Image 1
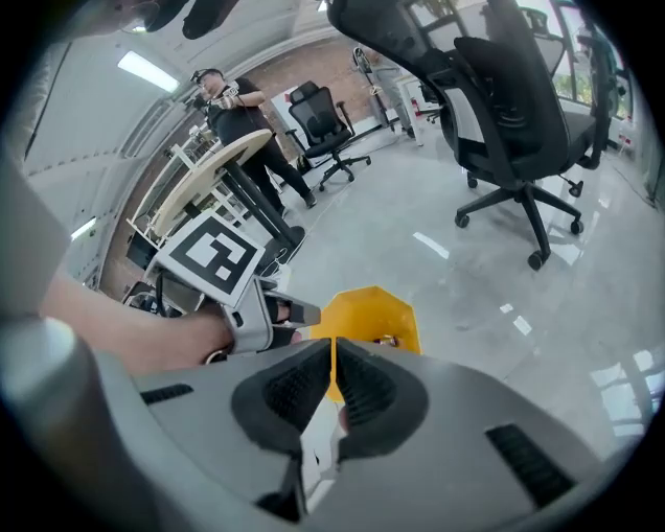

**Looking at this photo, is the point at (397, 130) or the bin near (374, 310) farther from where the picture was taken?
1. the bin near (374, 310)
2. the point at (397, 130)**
2. the point at (397, 130)

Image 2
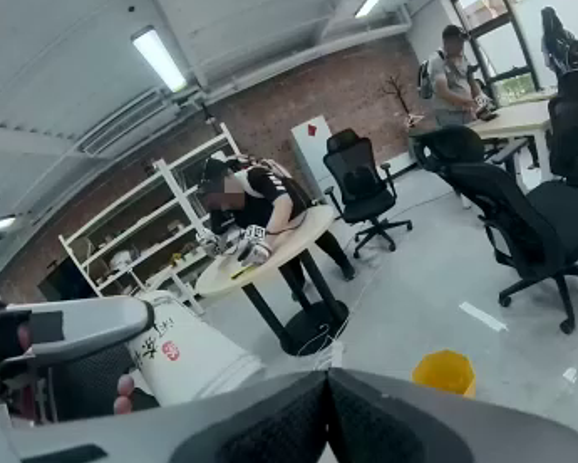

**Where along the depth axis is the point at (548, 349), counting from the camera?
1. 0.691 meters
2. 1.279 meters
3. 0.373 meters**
1. 0.691 meters

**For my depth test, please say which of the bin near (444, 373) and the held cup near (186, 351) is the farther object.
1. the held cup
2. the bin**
2. the bin

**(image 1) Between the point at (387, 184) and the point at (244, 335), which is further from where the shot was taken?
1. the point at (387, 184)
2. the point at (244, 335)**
1. the point at (387, 184)

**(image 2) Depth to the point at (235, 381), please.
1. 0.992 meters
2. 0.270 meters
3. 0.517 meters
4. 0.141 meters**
4. 0.141 meters

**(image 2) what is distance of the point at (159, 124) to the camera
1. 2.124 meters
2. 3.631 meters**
2. 3.631 meters

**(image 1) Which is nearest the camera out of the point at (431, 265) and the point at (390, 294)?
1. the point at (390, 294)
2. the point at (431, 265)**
1. the point at (390, 294)

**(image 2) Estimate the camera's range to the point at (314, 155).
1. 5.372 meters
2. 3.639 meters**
2. 3.639 meters

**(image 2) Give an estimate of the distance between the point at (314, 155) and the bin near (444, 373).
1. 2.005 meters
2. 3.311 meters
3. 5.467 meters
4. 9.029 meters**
2. 3.311 meters

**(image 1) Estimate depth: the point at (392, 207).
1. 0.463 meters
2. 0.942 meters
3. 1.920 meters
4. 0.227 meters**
2. 0.942 meters

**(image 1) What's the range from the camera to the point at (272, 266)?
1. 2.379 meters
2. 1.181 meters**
2. 1.181 meters

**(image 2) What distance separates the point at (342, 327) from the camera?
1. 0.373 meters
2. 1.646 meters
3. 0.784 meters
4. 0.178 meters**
2. 1.646 meters

